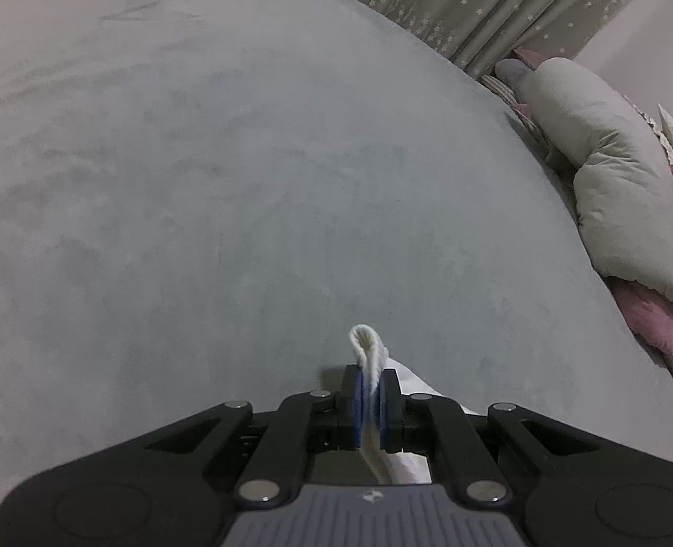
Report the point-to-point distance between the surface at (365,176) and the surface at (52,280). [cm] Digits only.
24.8
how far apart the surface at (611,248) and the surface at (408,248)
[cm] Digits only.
52.5
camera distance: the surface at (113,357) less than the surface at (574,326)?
Yes
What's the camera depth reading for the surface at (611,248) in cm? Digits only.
56.9
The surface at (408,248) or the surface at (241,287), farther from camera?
surface at (408,248)
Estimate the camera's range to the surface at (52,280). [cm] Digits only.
13.2
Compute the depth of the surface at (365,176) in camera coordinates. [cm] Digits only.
31.5
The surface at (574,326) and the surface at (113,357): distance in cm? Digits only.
43.7
